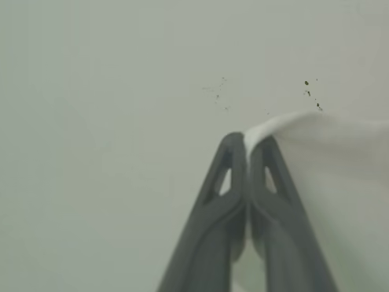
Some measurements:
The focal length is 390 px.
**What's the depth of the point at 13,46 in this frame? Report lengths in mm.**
339 millimeters

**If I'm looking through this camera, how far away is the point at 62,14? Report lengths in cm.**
34.0 centimeters

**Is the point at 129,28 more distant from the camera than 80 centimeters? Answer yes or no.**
no

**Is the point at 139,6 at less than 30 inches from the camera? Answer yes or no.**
yes

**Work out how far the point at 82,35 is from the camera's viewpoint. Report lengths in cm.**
34.4 centimeters

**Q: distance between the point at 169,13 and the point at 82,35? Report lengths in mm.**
77 millimeters

